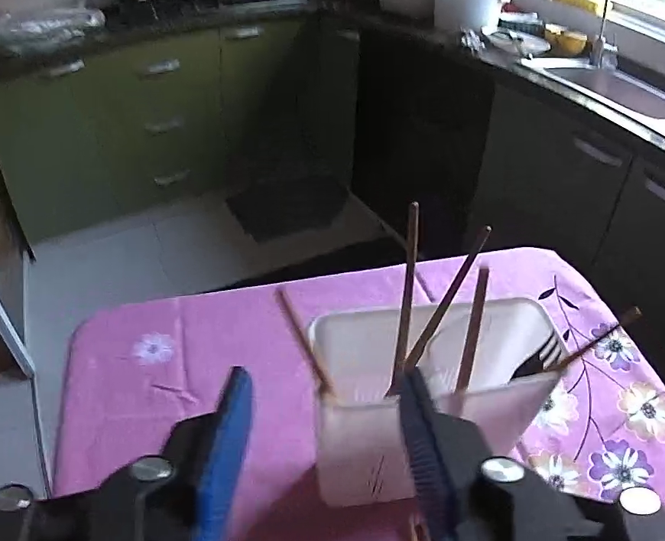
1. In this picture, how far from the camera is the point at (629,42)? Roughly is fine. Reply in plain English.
That's 45 inches.
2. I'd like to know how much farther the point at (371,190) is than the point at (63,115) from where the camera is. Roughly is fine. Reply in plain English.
Looks like 15 inches.
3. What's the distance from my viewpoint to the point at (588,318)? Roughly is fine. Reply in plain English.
I'd say 19 inches.
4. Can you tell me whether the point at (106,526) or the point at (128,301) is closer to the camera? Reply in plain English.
The nearer one is the point at (106,526).
